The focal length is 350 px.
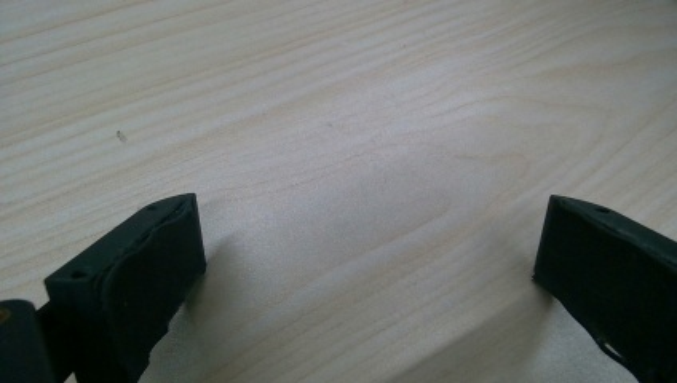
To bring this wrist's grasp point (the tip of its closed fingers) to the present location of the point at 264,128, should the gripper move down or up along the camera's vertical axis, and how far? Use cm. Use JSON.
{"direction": "up", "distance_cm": 2.9}

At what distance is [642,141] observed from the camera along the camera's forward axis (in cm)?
11.4

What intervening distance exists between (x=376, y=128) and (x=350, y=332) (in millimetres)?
65

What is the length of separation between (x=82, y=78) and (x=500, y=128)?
0.152 metres

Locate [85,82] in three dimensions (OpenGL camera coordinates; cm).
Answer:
(-9.4, 4.1, -12.8)

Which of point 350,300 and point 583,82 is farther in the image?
point 583,82

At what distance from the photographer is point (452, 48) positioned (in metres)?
0.134

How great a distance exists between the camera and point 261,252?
0.099 meters

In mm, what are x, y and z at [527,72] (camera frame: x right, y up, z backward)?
(70, 44, -128)

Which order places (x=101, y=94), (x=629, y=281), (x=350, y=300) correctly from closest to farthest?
(x=629, y=281)
(x=350, y=300)
(x=101, y=94)

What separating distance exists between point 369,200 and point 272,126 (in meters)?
0.042

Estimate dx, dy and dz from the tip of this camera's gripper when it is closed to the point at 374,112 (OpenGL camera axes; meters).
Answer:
(0.003, 0.035, -0.007)

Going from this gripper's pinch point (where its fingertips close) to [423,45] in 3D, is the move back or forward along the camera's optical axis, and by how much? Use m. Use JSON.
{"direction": "forward", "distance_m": 0.021}

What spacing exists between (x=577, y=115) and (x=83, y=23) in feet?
0.637

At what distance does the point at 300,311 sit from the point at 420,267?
0.035m

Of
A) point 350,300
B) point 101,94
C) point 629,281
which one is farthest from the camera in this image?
point 101,94

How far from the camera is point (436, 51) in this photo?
133 mm

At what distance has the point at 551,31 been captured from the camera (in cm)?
13.8

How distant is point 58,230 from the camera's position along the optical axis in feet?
0.334

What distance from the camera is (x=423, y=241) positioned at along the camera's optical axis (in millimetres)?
100

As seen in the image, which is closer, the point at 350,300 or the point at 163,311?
the point at 163,311

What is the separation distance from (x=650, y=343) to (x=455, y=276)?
0.041 meters

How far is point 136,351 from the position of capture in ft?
0.202

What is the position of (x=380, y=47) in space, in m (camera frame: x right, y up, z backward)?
(0.016, 0.056, -0.134)

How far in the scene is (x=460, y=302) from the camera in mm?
92

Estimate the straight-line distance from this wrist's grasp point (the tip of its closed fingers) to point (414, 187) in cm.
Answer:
1.8

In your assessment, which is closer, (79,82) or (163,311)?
(163,311)
